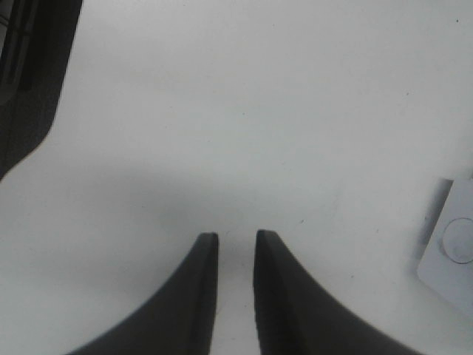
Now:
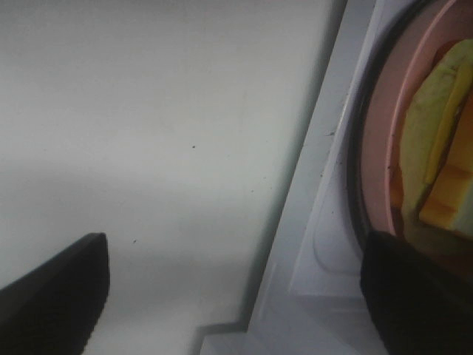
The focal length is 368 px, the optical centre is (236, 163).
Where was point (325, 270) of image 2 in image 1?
out of view
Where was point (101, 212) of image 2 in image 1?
[393, 56]
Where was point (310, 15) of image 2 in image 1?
out of view
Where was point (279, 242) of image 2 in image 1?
out of view
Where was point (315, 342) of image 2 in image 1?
out of view
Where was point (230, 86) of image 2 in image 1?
out of view
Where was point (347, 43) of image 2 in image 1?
out of view
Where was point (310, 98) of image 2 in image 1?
out of view
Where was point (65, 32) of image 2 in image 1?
out of view
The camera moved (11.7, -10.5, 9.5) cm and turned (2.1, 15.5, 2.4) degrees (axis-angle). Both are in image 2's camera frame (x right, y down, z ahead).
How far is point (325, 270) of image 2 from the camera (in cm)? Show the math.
Match in image 1: out of view, so can't triangulate
Depth by eye ≈ 26.0 cm
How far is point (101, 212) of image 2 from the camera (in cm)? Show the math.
Match in image 1: (393, 56)
Lens distortion: small
With the camera's turn undone = (393, 56) rotated by (-2.1, -15.5, -2.4) degrees = (280, 74)
Parallax in x = 280 − 101 = 179 px
Pixels from centre = 280 − 236 = 44 px
Depth = (focal length × move right − pixels from centre × move ahead) / parallax = (368 × 11.7 − 44 × 9.5) / 179 = (4305.6 − 418) / 179 = 3887.6 / 179 = 21.7 cm
